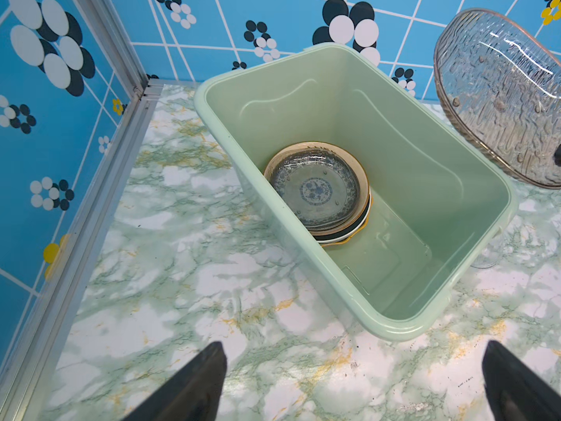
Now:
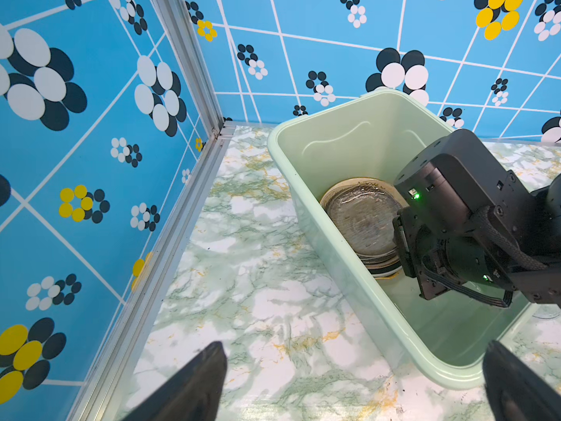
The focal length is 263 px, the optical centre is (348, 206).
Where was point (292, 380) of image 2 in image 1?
[245, 351]
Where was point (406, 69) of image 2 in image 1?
[355, 23]
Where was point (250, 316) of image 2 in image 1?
[194, 294]
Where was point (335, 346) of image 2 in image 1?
[288, 314]
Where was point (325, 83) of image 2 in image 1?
[266, 36]
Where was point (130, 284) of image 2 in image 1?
[42, 272]
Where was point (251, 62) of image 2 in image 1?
[174, 6]
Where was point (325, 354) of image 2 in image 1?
[279, 323]
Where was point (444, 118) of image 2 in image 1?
[396, 80]
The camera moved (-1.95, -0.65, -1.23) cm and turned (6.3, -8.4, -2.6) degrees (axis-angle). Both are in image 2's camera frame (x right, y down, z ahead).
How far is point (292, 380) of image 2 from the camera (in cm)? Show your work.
Match in image 1: (245, 351)
Lens distortion: small, but non-square pixels can throw off triangulation
Depth by eye ≈ 36.0 cm
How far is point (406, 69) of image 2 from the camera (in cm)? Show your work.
Match in image 1: (355, 23)
Lens distortion: small, but non-square pixels can throw off triangulation
Depth by eye ≈ 61.2 cm
